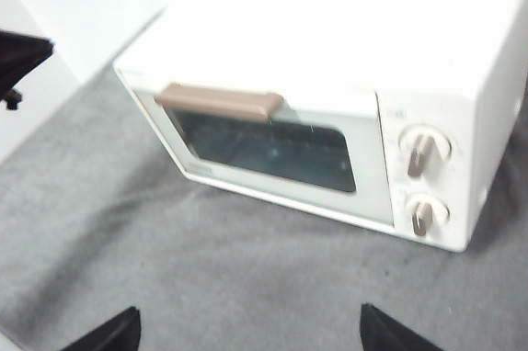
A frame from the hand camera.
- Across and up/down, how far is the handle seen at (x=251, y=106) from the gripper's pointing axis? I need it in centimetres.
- Right by 0.1 cm; up by 3.5 cm.
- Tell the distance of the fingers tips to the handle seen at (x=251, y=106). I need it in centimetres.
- 25.5 cm.
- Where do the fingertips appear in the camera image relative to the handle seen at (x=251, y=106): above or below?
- Below.
